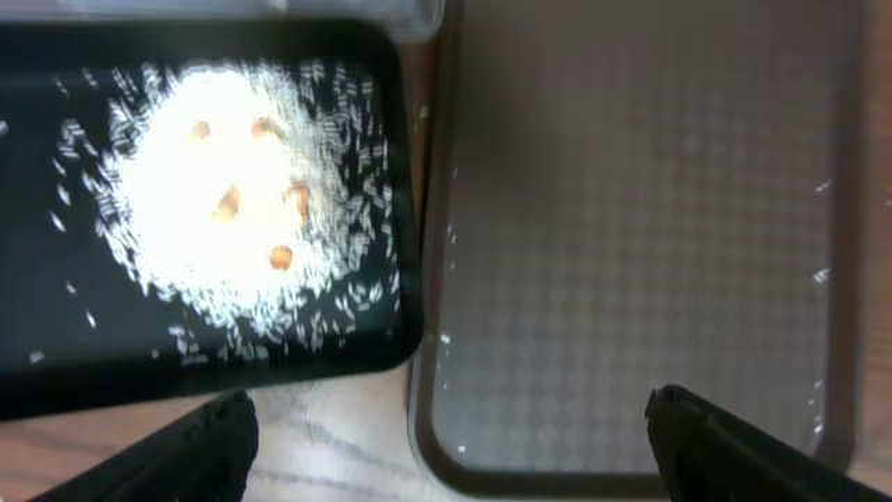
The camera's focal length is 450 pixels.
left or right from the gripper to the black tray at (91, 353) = left
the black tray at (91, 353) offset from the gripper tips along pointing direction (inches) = 4.8
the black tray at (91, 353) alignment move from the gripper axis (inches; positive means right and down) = [-7.6, 3.3]
